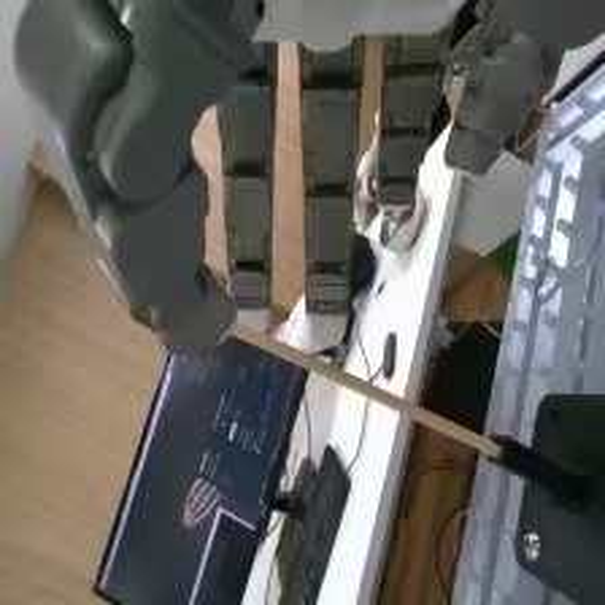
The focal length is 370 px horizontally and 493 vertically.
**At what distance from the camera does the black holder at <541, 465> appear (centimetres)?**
16.7 cm

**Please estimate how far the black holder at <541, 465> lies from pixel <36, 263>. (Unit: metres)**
2.970 m

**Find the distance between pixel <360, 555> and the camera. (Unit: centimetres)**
52.9 cm

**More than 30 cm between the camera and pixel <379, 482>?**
yes

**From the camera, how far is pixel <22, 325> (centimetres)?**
238.8 cm

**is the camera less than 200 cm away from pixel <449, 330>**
yes

